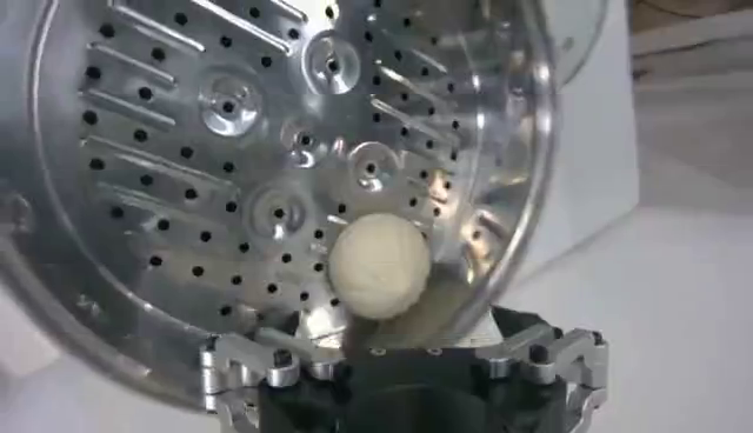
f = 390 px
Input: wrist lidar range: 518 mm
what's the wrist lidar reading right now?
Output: 518 mm
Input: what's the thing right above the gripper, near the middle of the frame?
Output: It's a round, off-white item that looks like a steamed bun.
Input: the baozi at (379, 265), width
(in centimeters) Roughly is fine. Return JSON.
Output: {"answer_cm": 7}
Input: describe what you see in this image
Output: A gripper is at the bottom edge in front of a shiny round metal pan with holes, with a pale round item in it and a white surface around it.
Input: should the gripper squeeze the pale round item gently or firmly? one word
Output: Gently
